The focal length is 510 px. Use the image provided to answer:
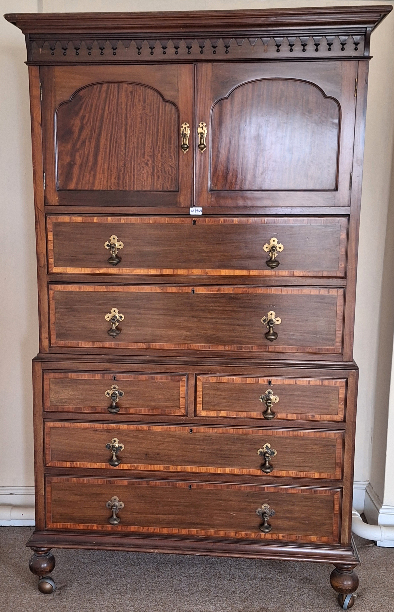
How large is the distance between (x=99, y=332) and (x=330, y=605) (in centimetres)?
151

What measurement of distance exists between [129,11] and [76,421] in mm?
1963

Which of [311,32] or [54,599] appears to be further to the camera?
[54,599]

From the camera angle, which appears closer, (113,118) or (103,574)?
(113,118)

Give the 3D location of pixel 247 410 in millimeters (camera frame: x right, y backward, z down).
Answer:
(204, -2051, 424)

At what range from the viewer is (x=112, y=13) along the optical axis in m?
1.82

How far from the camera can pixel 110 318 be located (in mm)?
2051

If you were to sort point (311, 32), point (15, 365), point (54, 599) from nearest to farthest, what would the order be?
point (311, 32) → point (54, 599) → point (15, 365)

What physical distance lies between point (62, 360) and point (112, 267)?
435 mm

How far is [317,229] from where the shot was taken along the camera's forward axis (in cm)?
195

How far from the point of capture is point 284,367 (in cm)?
201

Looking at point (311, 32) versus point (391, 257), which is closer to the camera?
point (311, 32)

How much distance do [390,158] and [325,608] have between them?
6.84 feet

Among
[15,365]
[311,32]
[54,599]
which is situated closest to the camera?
[311,32]

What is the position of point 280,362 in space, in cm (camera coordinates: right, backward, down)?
(33, -201, 23)

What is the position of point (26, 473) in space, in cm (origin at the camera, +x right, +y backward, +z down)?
(-94, -281, 93)

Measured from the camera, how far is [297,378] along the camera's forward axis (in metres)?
2.01

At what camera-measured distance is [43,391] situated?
2109 millimetres

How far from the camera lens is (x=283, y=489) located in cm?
206

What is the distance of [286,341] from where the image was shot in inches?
79.2

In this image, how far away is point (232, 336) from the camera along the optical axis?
2.03 m

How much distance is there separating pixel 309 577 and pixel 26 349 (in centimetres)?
179

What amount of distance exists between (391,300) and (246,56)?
1.39m
